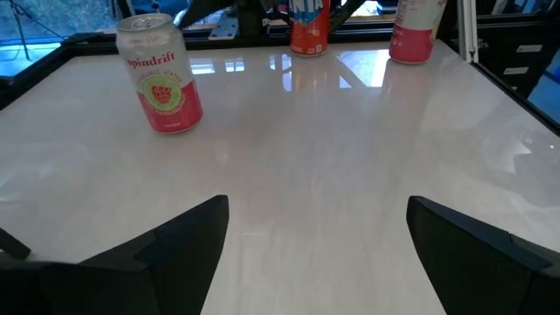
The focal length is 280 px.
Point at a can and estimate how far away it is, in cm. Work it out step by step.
Position in the image: (161, 85)
Edges: (133, 81), (189, 63)
Size in the image = sqrt((189 - 133)**2 + (81 - 63)**2) = 59 px
True size ~ 6.3 cm
Distance from the camera = focal length * true size / size in the image = 280 * 6.3 / 59 = 29.9 cm
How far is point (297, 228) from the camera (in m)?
0.246
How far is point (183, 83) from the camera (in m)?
0.322
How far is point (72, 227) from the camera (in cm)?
25.6
